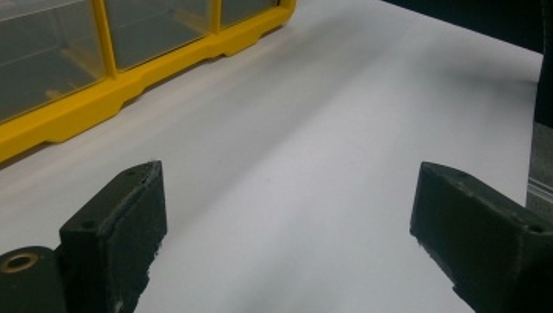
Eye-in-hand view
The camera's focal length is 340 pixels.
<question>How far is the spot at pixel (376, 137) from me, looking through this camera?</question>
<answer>0.311 m or so.</answer>
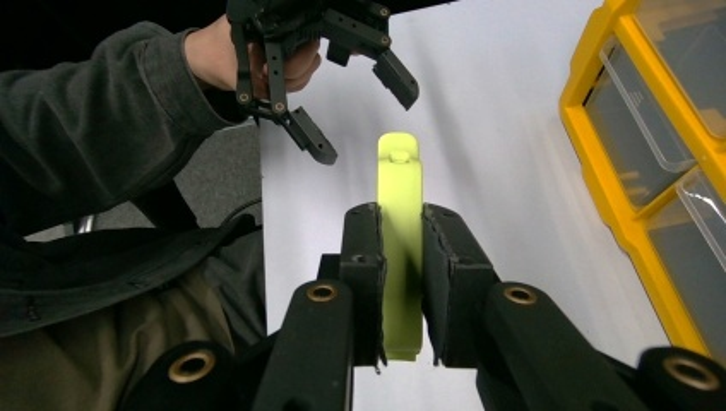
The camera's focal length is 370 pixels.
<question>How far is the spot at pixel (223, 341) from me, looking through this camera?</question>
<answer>0.425 m or so.</answer>
